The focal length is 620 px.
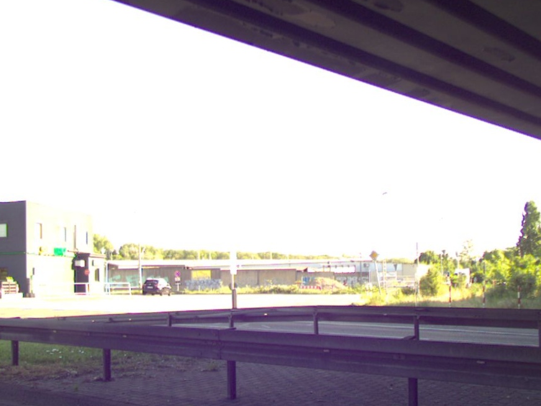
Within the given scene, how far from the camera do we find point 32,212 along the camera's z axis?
47580mm

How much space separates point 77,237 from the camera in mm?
54159

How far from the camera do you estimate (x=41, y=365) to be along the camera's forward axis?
8.98 metres

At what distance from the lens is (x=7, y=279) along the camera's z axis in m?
43.9

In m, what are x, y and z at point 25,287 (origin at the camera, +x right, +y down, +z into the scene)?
(-18.98, 6.32, 46.04)

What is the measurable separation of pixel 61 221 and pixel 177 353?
159 feet

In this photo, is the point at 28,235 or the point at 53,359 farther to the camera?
the point at 28,235

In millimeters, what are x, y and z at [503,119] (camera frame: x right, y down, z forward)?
(5364, -1839, 15155)

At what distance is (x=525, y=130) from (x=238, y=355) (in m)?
12.6

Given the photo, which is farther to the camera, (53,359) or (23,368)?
(53,359)

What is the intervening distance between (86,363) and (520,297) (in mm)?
20579

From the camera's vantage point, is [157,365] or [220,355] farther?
[157,365]

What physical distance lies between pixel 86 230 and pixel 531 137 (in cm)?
4562

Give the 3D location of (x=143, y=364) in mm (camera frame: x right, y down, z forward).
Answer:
(-1935, 2353, 9041)

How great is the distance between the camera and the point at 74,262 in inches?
2092

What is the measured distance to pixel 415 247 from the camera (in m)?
38.4

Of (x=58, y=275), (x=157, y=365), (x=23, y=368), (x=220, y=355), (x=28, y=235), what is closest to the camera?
(x=220, y=355)

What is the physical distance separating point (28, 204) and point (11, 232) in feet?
8.13

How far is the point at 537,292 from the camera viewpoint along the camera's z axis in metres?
29.2

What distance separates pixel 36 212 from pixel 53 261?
4.45 meters

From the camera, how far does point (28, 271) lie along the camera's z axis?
152 feet

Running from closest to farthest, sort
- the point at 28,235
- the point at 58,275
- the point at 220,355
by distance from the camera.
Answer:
the point at 220,355 → the point at 28,235 → the point at 58,275

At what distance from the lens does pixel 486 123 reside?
15471 mm
